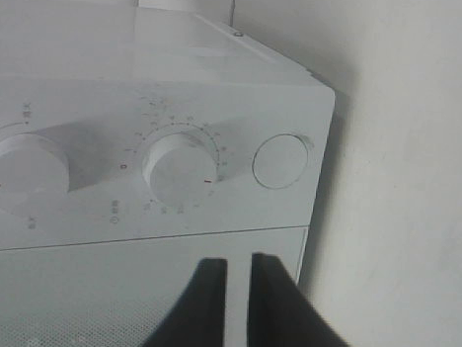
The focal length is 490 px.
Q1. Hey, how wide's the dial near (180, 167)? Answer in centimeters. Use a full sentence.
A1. Side to side, the width of the dial near (180, 167) is about 4 cm.

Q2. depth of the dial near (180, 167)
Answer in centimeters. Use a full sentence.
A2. The distance from the camera to the dial near (180, 167) is 25 cm.

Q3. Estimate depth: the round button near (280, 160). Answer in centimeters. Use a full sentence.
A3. The z-distance from the camera to the round button near (280, 160) is 29 cm.

